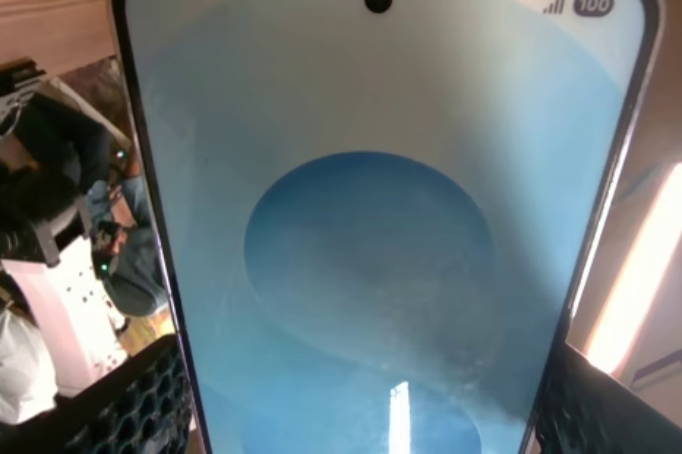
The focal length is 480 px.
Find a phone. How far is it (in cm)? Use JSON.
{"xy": [384, 95], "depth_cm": 6.4}
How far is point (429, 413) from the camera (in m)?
0.09
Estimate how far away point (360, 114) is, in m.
0.07
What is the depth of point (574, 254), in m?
0.07
